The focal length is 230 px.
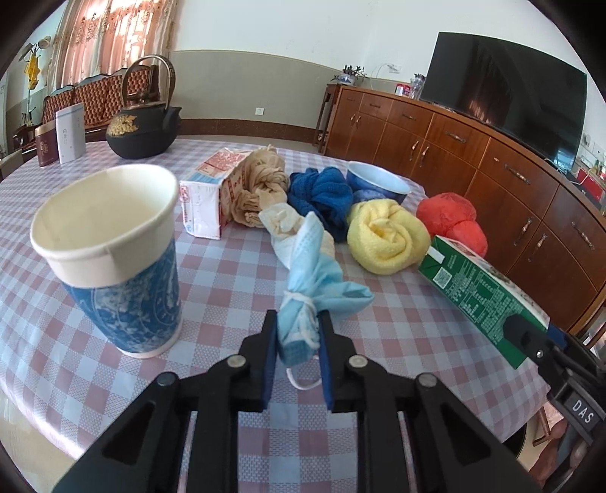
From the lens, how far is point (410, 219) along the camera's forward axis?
0.182 metres

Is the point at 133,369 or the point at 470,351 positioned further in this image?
the point at 470,351

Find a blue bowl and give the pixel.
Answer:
[375,180]

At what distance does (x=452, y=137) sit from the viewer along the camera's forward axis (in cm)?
82.6

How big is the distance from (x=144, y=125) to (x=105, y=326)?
34.6cm

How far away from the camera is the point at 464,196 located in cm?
82.8

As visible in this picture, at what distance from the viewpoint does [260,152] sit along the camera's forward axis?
0.262 m

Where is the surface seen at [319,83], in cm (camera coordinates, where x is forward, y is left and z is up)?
(199.6, -25.1, 190.8)

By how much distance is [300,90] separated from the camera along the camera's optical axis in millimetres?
2025

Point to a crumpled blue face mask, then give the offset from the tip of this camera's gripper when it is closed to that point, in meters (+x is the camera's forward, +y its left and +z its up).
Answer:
[318,277], offset (-0.010, -0.012, 0.025)

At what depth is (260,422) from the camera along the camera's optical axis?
91 millimetres

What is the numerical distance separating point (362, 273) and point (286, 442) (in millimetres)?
143

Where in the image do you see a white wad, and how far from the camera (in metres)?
(280, 224), 0.168 metres

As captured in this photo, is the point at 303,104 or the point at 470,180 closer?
the point at 470,180

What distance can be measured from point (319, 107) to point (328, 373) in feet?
9.059

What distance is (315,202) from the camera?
21.9 cm

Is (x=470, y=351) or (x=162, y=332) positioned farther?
(x=470, y=351)

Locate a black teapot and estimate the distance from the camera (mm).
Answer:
(144, 125), 263 mm

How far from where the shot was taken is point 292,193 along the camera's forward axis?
0.780 feet

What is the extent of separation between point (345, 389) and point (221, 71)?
2635 millimetres

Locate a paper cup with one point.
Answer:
(114,258)

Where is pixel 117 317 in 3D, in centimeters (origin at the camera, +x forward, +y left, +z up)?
(6.8, 7.0, -2.3)
